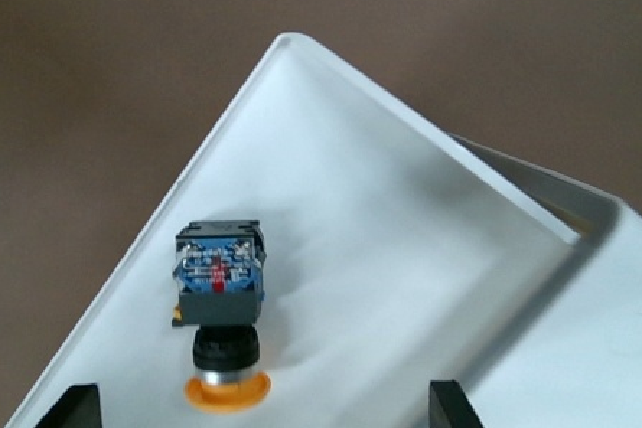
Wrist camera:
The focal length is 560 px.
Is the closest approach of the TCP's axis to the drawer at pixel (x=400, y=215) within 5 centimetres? no
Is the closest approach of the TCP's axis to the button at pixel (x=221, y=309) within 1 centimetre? no
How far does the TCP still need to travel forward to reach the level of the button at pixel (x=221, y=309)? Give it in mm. 94
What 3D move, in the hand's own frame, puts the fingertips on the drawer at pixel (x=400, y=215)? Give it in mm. 60 to the right, 33 up, 114 forward
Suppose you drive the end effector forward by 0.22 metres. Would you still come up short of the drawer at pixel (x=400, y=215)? no
